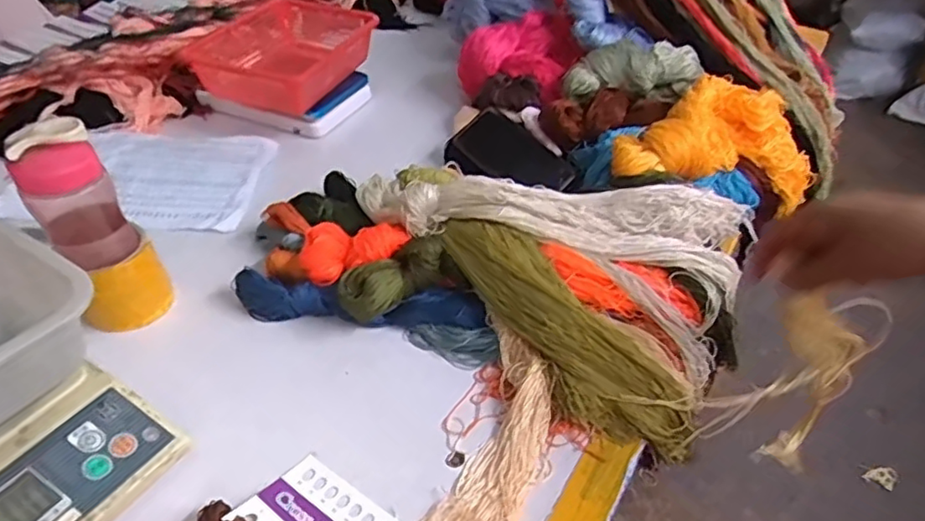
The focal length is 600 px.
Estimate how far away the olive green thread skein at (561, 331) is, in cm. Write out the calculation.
Opposite edges: (446, 223), (688, 456)
Physical span ≈ 32.2 cm
Span in the image = sqrt((688 - 446)^2 + (456 - 223)^2) = 336 px
Depth = focal length * physical span / span in the image = 600 * 32.2 / 336 = 57.5 cm
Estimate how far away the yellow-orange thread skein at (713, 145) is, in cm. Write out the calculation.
Opposite edges: (615, 139), (811, 186)
Physical span ≈ 25.6 cm
Span in the image = sqrt((811 - 615)^2 + (186 - 139)^2) = 202 px
Depth = focal length * physical span / span in the image = 600 * 25.6 / 202 = 76.0 cm
